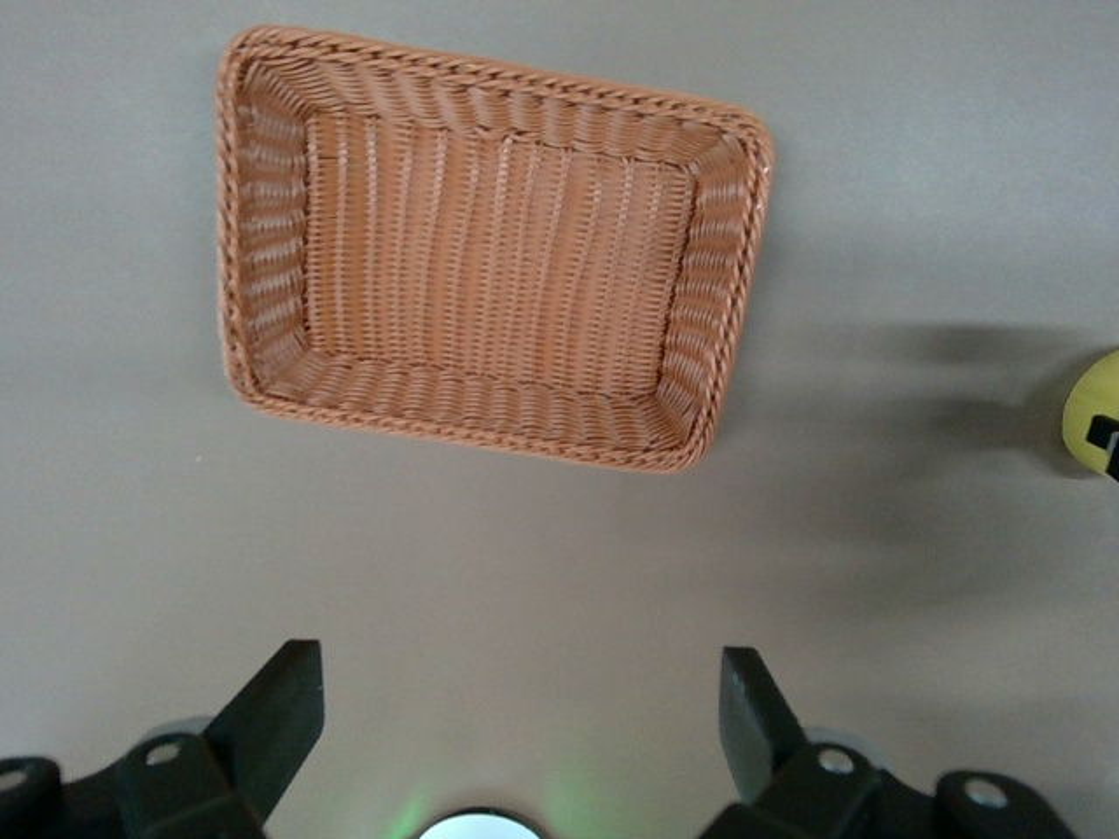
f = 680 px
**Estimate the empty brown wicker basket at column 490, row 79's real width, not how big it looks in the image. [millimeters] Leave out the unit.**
242

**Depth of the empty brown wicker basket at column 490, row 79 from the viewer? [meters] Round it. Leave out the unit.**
0.41

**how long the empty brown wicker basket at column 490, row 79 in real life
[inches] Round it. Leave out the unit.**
14

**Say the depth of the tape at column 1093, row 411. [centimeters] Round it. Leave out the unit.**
52

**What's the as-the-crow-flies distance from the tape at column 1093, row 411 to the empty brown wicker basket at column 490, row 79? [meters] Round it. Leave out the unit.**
0.50

